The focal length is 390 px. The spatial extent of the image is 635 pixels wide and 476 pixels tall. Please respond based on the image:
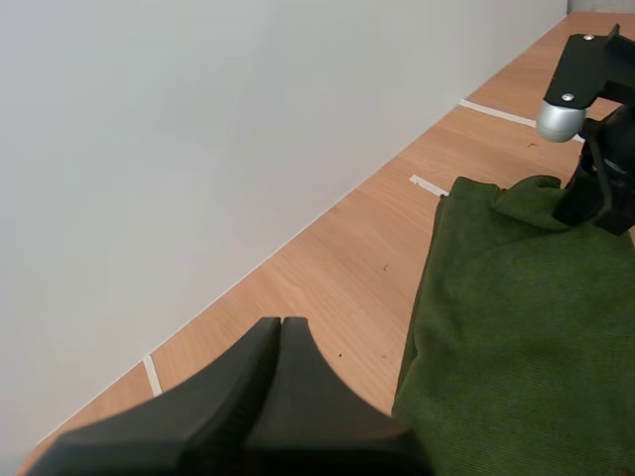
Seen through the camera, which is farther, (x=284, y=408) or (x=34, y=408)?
(x=34, y=408)

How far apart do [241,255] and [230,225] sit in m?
0.05

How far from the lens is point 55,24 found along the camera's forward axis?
30.2 centimetres

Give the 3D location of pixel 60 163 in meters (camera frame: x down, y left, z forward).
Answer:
(-0.068, 0.245, 0.354)

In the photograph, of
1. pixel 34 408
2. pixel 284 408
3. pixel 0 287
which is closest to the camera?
pixel 284 408

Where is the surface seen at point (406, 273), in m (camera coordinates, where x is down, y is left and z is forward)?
(0.044, -0.096, 0.454)

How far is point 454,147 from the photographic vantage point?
555mm

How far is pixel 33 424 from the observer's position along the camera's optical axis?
489mm

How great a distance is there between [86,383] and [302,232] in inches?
13.71

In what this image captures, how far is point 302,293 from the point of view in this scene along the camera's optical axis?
49.6cm

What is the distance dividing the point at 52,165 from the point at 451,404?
1.373 feet

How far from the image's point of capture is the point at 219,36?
0.38m

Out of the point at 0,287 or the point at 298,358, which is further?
the point at 0,287

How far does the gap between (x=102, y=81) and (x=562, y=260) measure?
454 millimetres

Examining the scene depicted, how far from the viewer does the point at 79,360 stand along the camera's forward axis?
1.565 feet

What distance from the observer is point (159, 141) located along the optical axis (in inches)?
15.56

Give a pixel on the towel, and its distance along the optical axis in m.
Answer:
[516,327], 0.349 m

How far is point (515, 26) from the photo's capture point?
59.6cm
